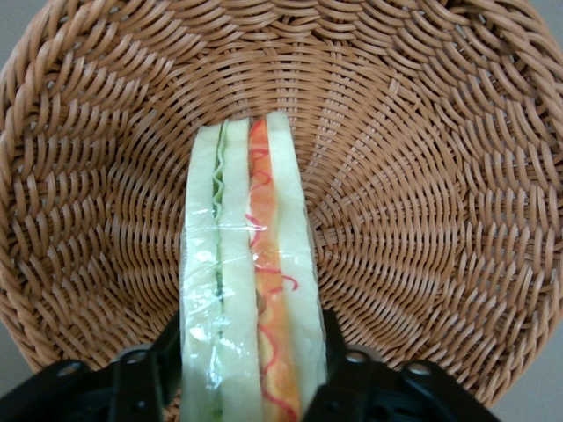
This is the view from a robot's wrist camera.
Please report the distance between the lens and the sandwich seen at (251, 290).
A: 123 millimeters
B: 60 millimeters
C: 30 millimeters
A

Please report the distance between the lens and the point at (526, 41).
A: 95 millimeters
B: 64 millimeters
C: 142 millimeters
C

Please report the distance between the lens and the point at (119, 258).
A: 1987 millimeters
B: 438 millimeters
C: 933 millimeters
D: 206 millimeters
D

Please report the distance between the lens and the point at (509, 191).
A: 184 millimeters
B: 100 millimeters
A

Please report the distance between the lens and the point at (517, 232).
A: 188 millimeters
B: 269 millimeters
A

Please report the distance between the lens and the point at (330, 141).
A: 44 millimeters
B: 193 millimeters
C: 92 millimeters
B

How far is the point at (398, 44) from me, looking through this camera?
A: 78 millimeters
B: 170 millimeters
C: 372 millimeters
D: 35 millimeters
B

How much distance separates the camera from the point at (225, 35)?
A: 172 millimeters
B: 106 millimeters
A

